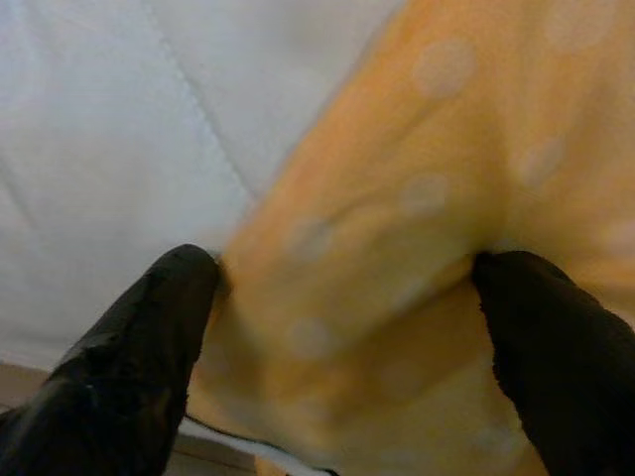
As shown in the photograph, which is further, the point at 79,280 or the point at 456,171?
the point at 79,280

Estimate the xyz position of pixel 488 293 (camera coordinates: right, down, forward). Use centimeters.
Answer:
(4.1, 1.3, 9.2)

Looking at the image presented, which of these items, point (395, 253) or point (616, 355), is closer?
point (616, 355)

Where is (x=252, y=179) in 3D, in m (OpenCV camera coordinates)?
(-0.015, -0.013, 0.096)

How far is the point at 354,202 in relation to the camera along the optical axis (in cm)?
8.4

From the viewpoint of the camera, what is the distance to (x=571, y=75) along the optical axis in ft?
0.246

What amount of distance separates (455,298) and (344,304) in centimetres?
2.8

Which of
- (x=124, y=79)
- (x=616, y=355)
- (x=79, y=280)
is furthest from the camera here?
(x=79, y=280)

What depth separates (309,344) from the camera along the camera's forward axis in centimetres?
10.0

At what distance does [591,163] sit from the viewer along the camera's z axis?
8.2cm

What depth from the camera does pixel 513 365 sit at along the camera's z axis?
0.268 ft

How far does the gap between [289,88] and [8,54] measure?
6.4 cm

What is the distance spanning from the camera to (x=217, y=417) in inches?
4.80

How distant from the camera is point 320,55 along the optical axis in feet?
0.275

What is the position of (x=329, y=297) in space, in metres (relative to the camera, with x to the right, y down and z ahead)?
(0.004, 0.015, 0.094)

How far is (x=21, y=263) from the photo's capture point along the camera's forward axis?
0.117 meters

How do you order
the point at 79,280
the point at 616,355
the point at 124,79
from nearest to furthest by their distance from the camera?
the point at 616,355 < the point at 124,79 < the point at 79,280

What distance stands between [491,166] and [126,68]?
82 mm

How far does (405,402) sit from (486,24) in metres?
0.090

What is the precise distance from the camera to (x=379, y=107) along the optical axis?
7.7 centimetres

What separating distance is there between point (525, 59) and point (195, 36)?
6.7cm

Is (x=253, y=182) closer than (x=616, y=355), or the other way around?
(x=616, y=355)

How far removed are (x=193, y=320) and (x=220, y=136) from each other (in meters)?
0.043
